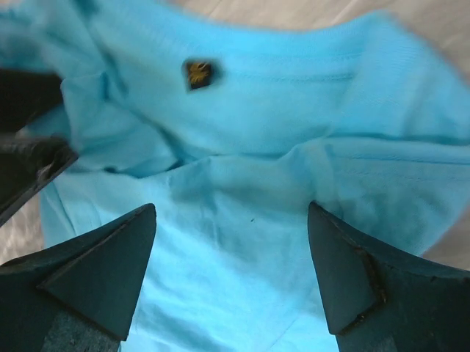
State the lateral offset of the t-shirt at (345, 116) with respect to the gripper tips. 5.2 centimeters to the right
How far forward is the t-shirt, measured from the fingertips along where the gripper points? 2.1 centimeters
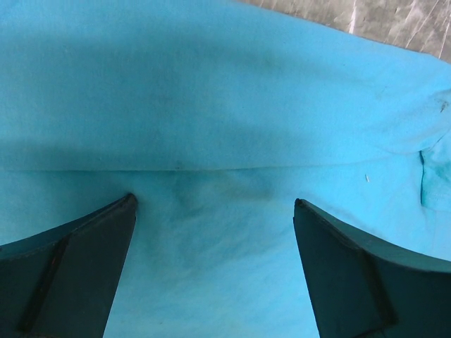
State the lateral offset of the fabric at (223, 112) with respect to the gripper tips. 0.4 centimeters to the right
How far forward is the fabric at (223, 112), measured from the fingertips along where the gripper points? 4.5 centimeters
